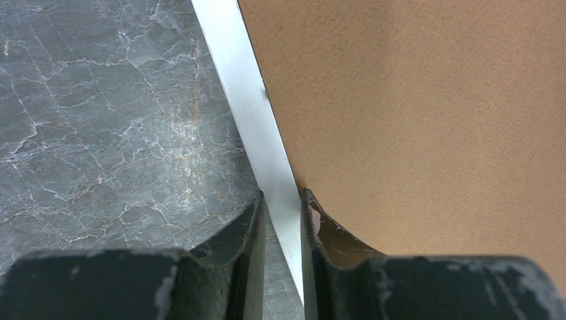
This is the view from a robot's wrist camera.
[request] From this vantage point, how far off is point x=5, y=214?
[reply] It's roughly 15.2 centimeters from the lens.
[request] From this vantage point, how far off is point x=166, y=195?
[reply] It's roughly 16.1 centimeters from the lens.
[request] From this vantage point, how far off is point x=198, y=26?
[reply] It's roughly 14.1 centimeters from the lens.
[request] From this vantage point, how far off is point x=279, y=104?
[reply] It's roughly 14.8 centimeters from the lens.
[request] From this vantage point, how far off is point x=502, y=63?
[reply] It's roughly 15.1 centimeters from the lens.
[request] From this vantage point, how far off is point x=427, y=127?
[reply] It's roughly 15.7 centimeters from the lens.
